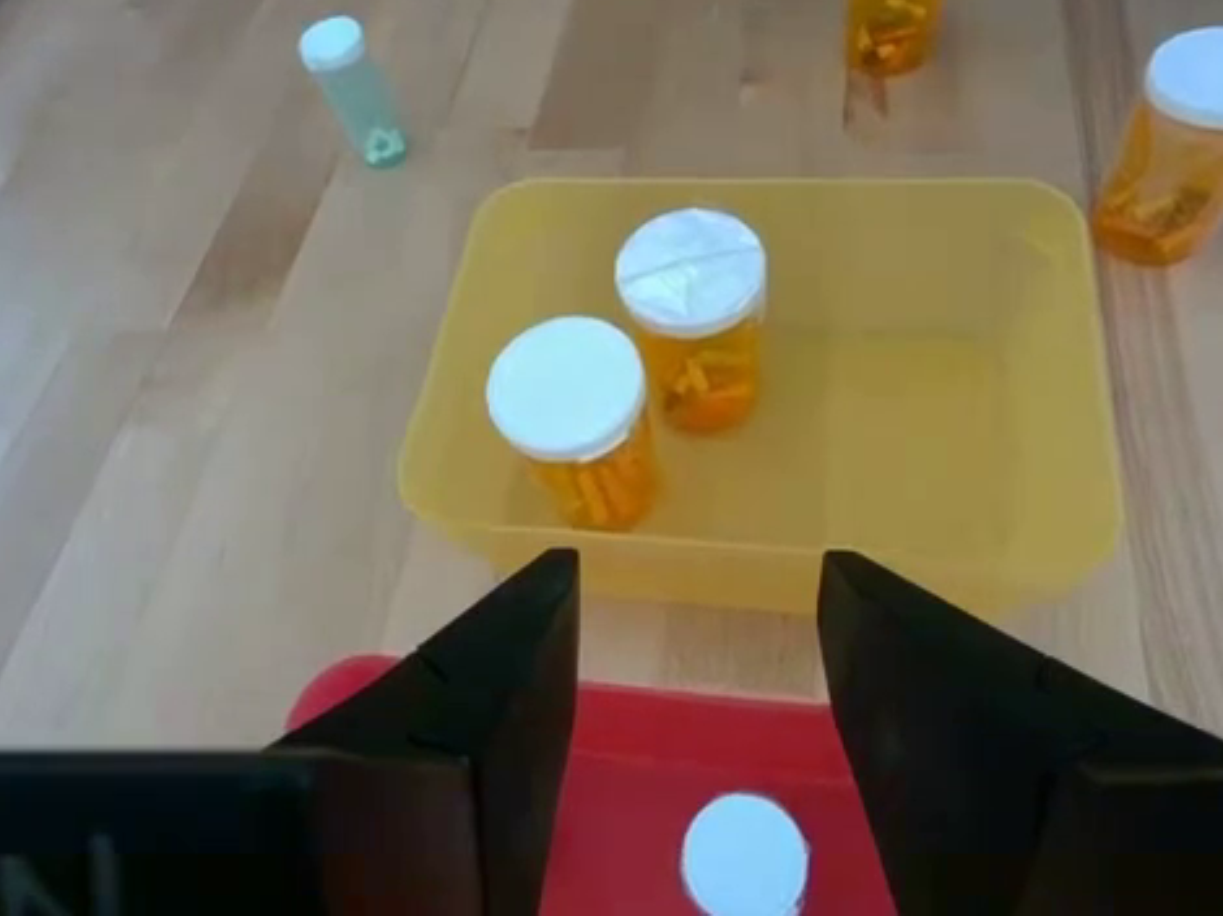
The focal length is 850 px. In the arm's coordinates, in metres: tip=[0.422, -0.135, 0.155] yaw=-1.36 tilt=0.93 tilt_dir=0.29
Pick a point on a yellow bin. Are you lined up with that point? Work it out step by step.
Yellow bin: at (917, 456)
Spot straight below the gripper: (720, 821)
Gap right in the image ≈ 0.074 m
Gap up in the image ≈ 0.112 m
Image right, in the arm's axes = (cos(yaw), sin(yaw)) = (cos(-1.36), sin(-1.36)) = (0.209, -0.978)
Image up, in the arm's axes = (-sin(yaw), cos(yaw)) = (0.978, 0.209)
Move = gap right × image right + gap up × image up = 0.074 × (0.209, -0.978) + 0.112 × (0.978, 0.209) = (0.125, -0.049) m
Target = tip + move = (0.422, -0.135) + (0.125, -0.049) = (0.547, -0.184) m
Length of the move = √(0.125² + (-0.049)²) = 0.134 m
Lined up (within 0.02 m)? 0.134 ≥ 0.02, so no
